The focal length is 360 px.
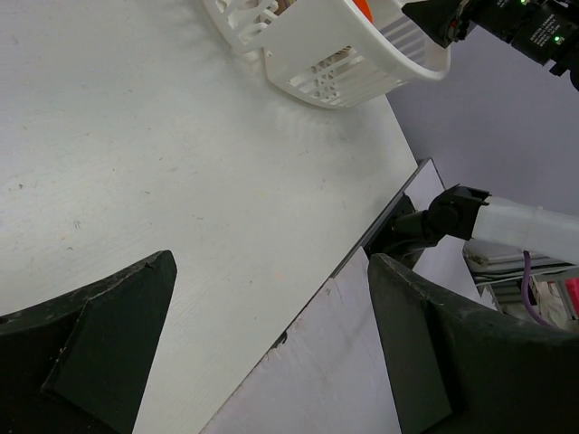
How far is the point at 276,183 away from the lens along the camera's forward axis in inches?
17.34

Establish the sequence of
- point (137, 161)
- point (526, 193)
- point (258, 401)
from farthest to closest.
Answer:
point (526, 193), point (258, 401), point (137, 161)

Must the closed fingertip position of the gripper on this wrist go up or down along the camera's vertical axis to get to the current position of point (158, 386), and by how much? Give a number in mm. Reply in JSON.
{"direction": "down", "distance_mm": 119}

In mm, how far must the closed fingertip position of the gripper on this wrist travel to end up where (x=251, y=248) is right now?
242

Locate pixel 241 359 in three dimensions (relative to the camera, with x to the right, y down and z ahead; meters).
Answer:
(-0.041, 0.137, 0.348)

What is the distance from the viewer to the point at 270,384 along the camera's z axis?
36.5 centimetres

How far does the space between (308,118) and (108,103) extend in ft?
0.939

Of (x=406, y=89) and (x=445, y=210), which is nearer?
(x=445, y=210)

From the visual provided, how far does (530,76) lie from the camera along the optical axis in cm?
64.1

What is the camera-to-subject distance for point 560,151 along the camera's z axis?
669mm

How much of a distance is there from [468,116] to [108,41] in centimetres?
67.9

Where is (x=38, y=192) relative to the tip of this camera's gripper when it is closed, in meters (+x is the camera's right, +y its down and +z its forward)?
(-0.175, -0.038, 0.110)

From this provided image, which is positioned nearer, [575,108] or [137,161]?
[137,161]

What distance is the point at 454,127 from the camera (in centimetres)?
75.1

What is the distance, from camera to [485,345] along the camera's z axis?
6.3 cm

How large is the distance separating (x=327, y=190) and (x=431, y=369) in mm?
433

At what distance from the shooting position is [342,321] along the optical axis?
1.535 ft

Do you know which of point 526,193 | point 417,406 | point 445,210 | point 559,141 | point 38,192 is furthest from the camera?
point 526,193

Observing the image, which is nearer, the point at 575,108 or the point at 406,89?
the point at 575,108

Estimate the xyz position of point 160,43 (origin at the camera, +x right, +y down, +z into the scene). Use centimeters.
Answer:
(-12.7, -18.3, 36.5)

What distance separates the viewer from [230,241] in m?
0.372

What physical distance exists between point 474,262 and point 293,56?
2.220ft

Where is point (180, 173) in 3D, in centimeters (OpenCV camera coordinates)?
(-10.0, -4.6, 34.8)

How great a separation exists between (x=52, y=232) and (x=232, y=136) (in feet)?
0.696

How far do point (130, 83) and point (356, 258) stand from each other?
364mm

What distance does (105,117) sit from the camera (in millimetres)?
307

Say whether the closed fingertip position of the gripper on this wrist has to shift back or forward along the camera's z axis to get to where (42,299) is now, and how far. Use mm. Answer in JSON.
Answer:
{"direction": "forward", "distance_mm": 97}
